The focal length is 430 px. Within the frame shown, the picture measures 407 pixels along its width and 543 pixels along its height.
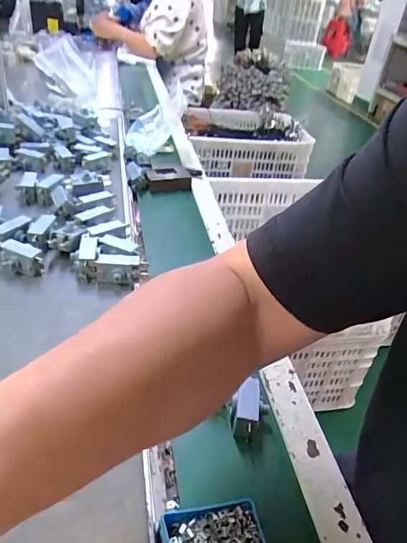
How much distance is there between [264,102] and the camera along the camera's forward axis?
8.755 ft

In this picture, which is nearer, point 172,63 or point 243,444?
point 243,444

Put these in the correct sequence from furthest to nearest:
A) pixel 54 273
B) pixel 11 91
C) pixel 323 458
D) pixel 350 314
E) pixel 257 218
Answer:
pixel 257 218
pixel 11 91
pixel 54 273
pixel 323 458
pixel 350 314

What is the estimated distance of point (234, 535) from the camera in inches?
11.84

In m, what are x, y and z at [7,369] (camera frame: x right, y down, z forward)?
(-0.175, 0.088, 0.388)

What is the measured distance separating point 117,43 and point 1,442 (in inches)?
80.71

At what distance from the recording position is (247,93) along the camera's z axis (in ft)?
8.612

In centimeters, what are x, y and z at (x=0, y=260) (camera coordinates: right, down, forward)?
(-23.4, -1.3, 49.8)

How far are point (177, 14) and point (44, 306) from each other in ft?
5.448

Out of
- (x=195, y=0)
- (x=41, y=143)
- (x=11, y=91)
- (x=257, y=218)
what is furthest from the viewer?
(x=195, y=0)

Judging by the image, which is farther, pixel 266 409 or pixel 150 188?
pixel 150 188

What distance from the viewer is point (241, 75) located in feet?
8.623

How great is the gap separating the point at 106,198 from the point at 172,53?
1.408m

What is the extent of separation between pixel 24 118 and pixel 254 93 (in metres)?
2.170

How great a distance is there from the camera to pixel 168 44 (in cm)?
173.1

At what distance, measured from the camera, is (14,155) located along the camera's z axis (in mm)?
690

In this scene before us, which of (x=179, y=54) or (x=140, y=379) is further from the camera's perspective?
(x=179, y=54)

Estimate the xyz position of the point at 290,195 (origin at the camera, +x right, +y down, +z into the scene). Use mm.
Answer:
(250, -217, 1241)

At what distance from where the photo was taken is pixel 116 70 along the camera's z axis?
5.736 feet

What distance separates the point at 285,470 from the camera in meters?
0.390

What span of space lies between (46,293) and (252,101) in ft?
8.084

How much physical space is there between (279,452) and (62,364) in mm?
293

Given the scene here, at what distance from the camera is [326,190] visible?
0.952 feet
